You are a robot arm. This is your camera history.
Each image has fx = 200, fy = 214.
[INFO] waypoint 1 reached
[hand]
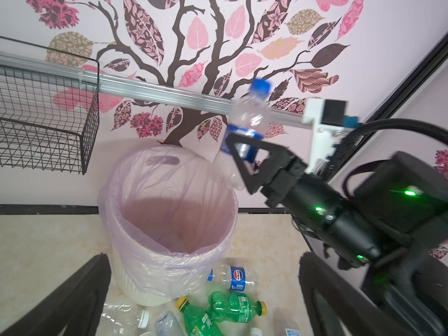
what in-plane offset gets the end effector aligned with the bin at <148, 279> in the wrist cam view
8.5 centimetres to the left, 23.1 centimetres down

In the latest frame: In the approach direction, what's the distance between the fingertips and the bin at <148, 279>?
14.4 centimetres

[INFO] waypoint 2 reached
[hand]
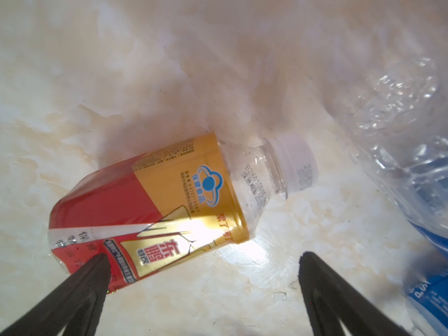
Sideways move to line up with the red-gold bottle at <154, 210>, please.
2.0 centimetres to the left

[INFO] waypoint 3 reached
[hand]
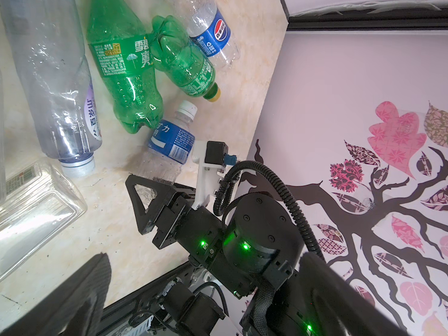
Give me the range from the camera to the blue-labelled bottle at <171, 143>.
30.1 centimetres

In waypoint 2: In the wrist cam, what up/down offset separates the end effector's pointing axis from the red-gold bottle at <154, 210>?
2.6 centimetres up

